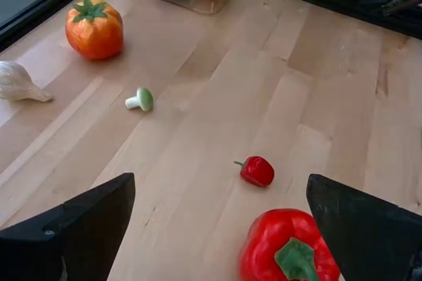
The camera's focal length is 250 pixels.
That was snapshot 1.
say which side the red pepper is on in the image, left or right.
Right

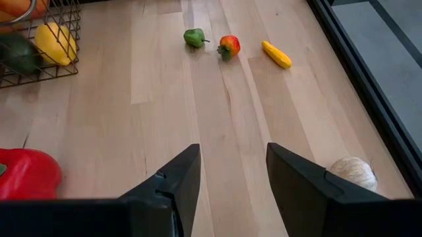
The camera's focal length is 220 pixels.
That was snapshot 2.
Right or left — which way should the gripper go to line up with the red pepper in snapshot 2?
Left

